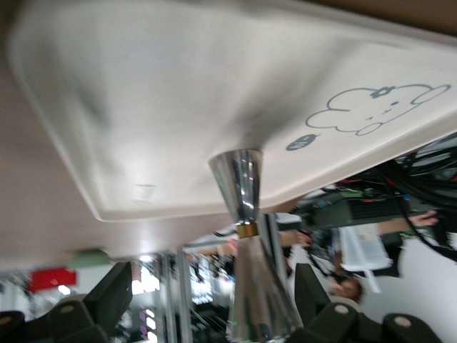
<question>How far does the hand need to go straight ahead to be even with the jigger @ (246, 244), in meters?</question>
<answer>0.02 m</answer>
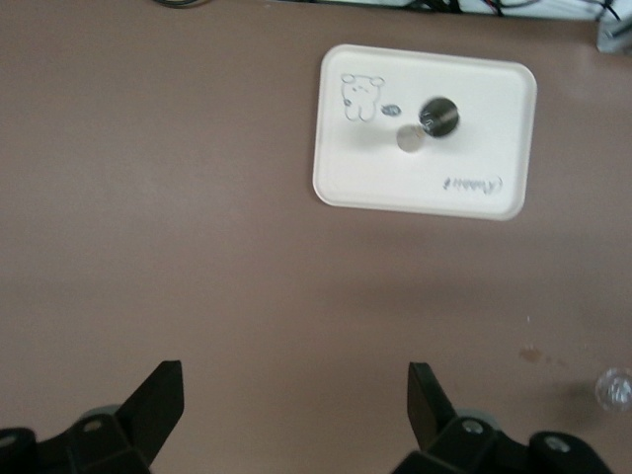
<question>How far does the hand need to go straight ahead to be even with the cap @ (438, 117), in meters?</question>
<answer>0.28 m</answer>
